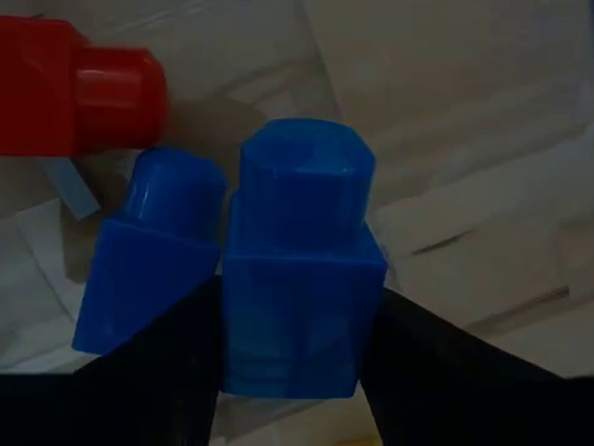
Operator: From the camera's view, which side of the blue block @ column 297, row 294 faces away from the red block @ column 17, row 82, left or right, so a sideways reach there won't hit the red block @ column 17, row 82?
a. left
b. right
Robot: b.
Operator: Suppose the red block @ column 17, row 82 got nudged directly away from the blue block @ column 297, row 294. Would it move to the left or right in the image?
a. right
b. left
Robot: b.
